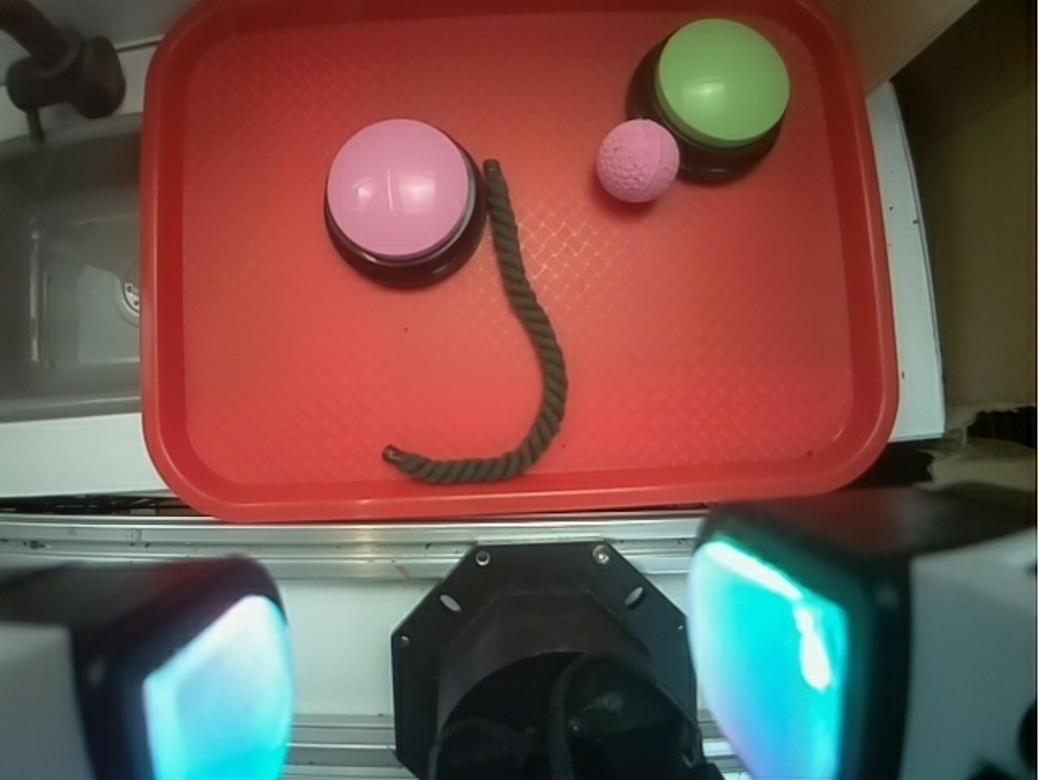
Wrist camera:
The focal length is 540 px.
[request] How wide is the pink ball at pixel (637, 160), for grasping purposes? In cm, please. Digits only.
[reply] 4.3
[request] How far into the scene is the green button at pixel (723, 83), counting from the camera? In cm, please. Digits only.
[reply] 27.0
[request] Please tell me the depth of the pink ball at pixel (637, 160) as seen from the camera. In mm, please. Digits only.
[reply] 273
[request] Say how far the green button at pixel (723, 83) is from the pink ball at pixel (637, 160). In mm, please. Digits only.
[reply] 62
